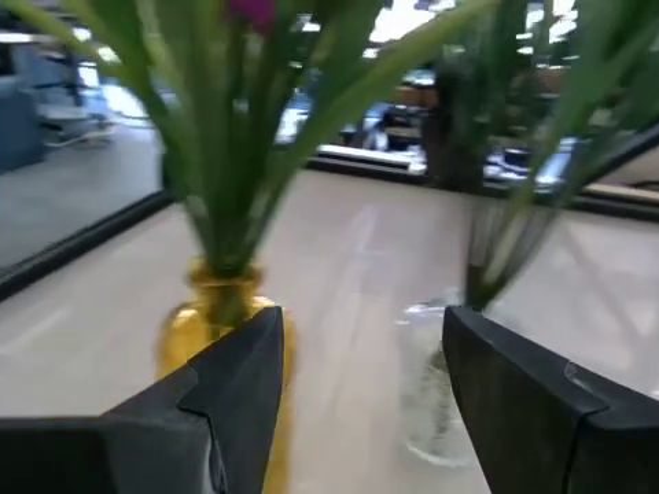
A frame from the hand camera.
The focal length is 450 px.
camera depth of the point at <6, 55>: 334.0 cm.
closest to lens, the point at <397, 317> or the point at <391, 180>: The point at <397, 317>.
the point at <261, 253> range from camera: 48.8 cm.
